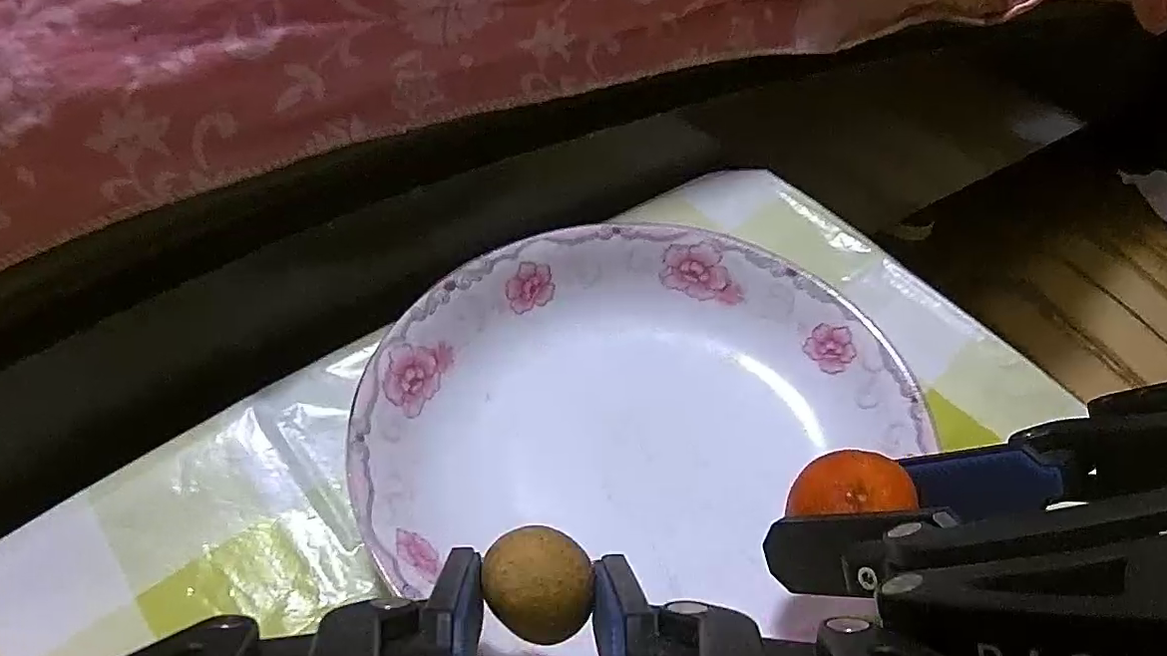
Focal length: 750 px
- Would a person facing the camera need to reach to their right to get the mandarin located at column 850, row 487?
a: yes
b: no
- b
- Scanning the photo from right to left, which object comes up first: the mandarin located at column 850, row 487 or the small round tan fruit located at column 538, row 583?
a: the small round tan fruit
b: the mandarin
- b
